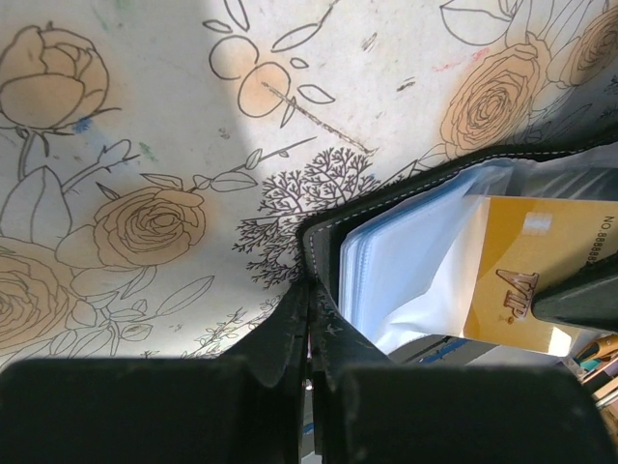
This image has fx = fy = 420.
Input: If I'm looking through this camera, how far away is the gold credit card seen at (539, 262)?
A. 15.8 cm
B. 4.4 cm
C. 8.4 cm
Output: A. 15.8 cm
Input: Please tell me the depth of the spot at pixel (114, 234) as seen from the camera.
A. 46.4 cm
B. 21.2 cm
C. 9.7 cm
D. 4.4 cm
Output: C. 9.7 cm
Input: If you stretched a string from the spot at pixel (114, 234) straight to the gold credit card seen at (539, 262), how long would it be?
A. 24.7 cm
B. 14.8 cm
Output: B. 14.8 cm
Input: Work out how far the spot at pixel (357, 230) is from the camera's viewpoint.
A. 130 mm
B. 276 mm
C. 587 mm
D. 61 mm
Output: A. 130 mm
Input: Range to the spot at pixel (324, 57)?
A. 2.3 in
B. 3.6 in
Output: B. 3.6 in
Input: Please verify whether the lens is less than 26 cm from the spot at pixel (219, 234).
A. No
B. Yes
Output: B. Yes
